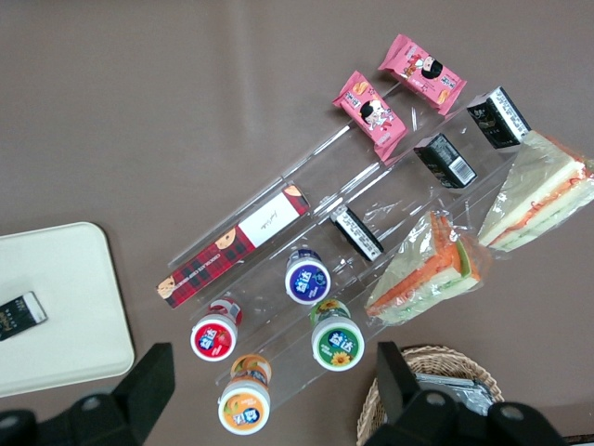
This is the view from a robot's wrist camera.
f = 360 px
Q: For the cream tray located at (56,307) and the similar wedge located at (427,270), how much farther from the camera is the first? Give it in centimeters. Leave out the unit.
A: 22.4
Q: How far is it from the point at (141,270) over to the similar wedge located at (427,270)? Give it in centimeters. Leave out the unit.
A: 45.5
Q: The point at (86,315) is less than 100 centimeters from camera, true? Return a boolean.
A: True
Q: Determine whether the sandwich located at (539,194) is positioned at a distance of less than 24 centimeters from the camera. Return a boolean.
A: False
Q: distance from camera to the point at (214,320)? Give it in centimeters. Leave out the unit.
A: 43.4
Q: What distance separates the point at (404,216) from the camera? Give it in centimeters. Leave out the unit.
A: 59.6
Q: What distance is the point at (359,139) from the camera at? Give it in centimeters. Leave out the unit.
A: 58.0
